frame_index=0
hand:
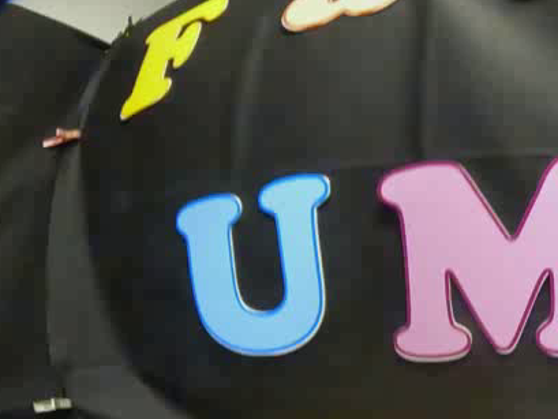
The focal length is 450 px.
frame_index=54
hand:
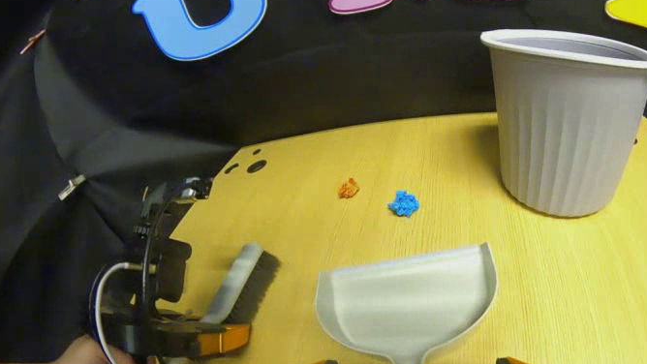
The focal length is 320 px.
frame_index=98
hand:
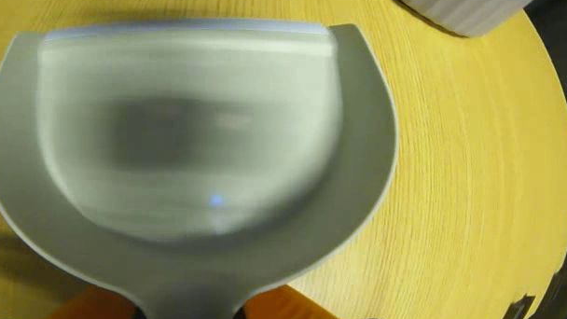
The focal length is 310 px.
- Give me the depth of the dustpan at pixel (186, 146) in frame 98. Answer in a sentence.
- That's 14.5 cm.
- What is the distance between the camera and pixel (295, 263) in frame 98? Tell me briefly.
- About 12.1 cm from the camera.
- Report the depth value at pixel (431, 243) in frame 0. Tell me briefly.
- Close to 54.0 cm.
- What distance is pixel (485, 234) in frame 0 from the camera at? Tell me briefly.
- 49.6 cm from the camera.
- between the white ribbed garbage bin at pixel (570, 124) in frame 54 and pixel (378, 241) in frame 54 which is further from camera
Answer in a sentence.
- I'd go with pixel (378, 241) in frame 54.
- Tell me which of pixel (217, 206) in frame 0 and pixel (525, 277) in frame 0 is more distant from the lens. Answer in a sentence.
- Pixel (217, 206) in frame 0 is more distant.
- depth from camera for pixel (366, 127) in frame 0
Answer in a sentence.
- The depth is 60.9 cm.
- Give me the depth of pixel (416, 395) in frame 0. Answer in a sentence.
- Its depth is about 56.0 cm.
